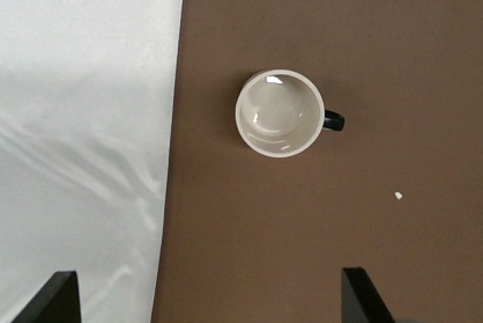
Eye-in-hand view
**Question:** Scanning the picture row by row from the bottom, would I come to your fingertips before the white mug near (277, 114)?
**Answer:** Yep

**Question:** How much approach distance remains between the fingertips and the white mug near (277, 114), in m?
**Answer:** About 0.399 meters

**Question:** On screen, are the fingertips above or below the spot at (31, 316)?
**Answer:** Above

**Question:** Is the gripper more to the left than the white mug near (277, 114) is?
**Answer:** Yep

